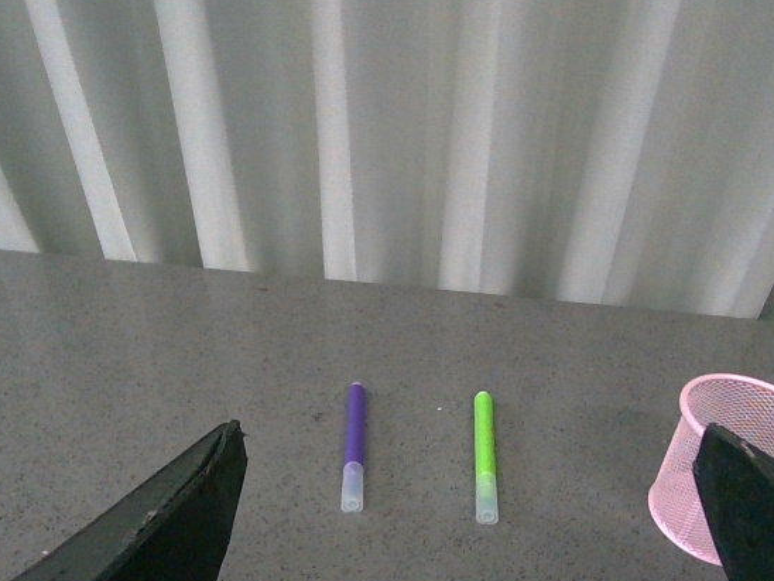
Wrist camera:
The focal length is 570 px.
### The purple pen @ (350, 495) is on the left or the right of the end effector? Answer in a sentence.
I'm going with left.

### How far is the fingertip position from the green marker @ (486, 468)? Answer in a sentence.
It's 33.9cm.

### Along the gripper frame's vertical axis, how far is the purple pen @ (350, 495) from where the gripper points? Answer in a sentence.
Offset is 23.6cm down.

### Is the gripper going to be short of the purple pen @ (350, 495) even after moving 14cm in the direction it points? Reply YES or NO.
YES

